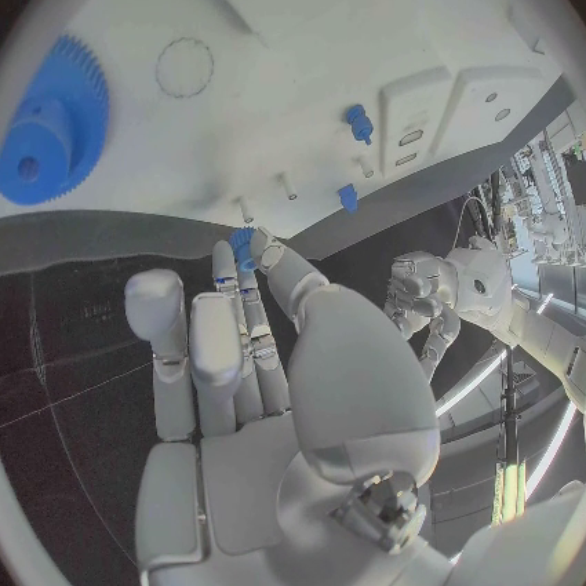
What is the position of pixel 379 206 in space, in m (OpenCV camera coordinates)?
(0.168, -0.137, 0.325)

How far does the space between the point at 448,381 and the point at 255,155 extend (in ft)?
5.242

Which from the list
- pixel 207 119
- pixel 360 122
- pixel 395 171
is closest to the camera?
pixel 207 119

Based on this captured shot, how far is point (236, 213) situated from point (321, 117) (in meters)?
0.105

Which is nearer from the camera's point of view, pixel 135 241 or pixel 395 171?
pixel 135 241

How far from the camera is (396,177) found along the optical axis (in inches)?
8.41

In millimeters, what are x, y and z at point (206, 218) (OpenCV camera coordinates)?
(-79, -55, 154)

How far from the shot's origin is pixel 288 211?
0.219 meters

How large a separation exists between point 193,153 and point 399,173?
22.5cm

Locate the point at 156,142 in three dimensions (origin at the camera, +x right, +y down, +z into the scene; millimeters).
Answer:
(-68, -61, 67)

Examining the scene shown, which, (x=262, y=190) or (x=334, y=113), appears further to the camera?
(x=262, y=190)

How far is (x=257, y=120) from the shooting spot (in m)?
0.086

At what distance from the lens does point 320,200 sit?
0.720ft

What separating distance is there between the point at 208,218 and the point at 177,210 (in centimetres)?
3.5

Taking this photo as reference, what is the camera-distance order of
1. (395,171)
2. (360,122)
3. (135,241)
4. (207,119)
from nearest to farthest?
(207,119) → (360,122) → (135,241) → (395,171)

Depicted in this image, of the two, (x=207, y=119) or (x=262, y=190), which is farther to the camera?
(x=262, y=190)

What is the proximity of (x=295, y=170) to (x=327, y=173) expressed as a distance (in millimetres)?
38

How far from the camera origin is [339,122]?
0.105m

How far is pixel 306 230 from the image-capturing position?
0.318m

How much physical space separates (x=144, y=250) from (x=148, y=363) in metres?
0.545

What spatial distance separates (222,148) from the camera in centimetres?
9.4

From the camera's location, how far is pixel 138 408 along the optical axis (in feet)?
1.372

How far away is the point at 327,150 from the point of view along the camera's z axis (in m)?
0.132
